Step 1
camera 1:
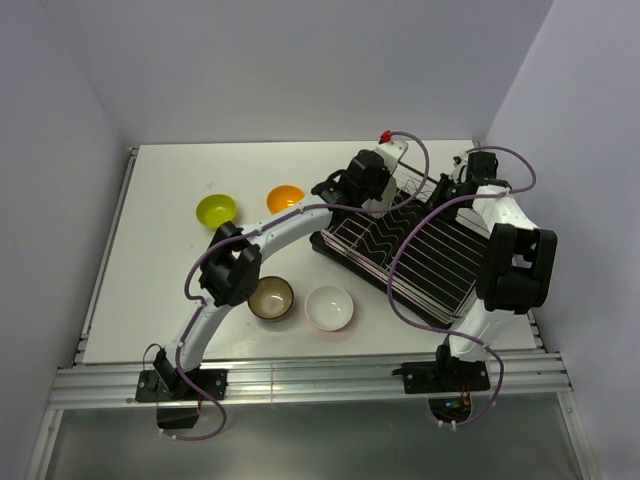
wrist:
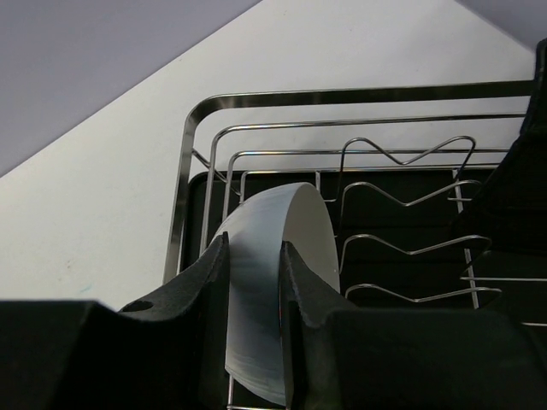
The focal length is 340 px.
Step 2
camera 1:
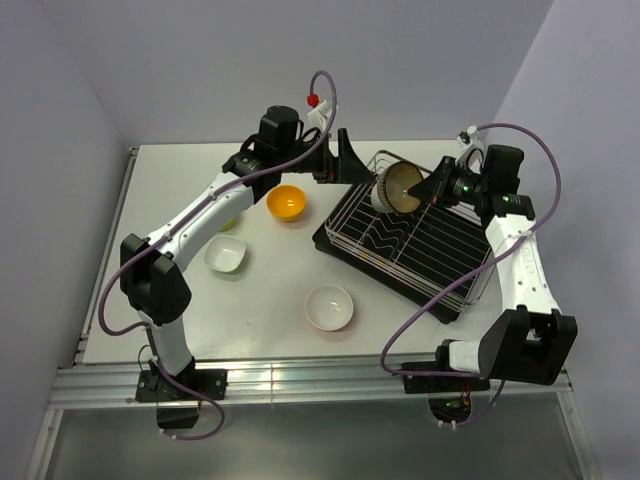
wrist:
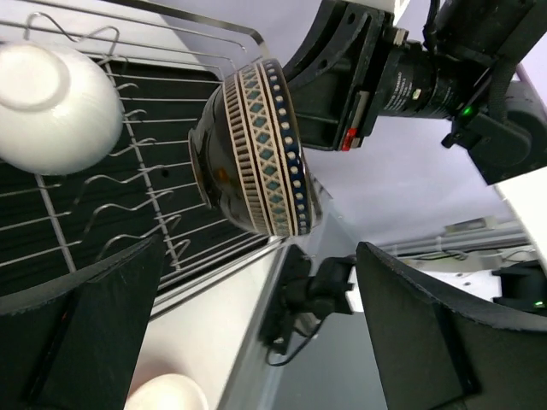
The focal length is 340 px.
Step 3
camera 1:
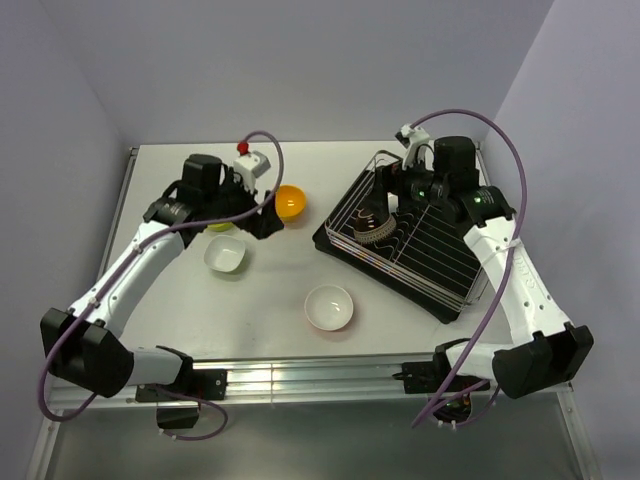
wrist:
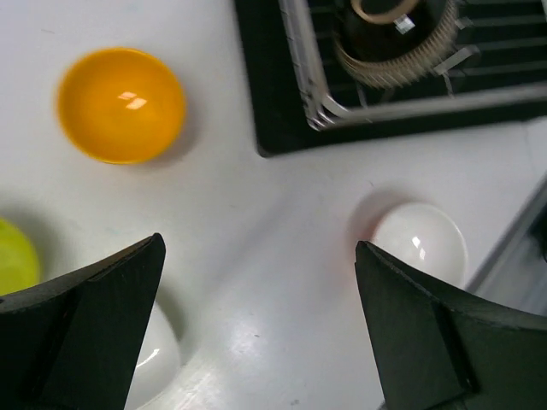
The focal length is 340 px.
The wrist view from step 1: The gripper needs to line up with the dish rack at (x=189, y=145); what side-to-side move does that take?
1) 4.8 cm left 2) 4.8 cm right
1)
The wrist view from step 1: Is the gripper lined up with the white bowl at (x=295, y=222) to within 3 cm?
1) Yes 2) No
1)
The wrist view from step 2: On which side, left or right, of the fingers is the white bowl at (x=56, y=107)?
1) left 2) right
1)
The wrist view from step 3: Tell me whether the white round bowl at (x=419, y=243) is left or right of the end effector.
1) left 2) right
2)
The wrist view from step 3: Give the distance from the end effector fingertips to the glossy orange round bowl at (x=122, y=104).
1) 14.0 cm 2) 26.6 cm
2)
